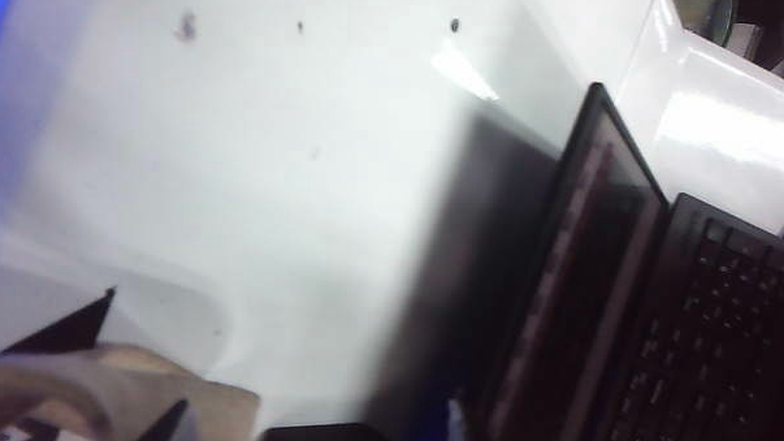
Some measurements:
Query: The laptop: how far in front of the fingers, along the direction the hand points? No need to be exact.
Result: 0.24 m
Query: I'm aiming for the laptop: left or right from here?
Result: Right
